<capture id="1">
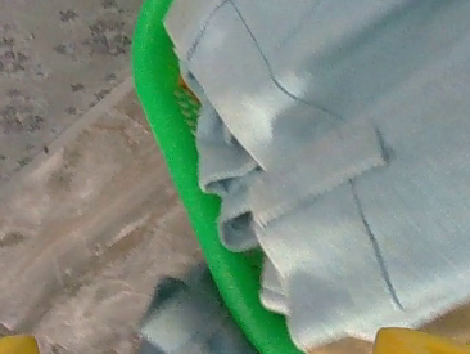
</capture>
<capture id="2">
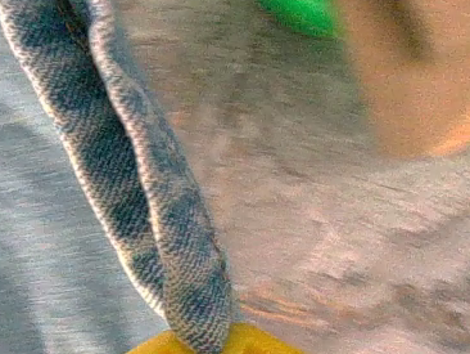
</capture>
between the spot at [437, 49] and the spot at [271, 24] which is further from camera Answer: The spot at [271, 24]
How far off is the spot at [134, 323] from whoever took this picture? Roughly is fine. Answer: 24 centimetres
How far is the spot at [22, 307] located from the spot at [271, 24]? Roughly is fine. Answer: 19 centimetres
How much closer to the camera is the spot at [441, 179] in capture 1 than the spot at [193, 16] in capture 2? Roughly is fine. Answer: 11 centimetres
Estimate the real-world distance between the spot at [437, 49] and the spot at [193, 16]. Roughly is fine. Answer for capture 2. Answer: 14 centimetres
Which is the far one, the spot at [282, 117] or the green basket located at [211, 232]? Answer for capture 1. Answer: The green basket located at [211, 232]
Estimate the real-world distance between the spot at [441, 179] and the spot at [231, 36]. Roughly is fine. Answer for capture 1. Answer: 12 centimetres
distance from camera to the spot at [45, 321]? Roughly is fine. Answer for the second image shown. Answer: 23 centimetres
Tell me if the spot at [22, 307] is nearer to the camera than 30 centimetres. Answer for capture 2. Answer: Yes
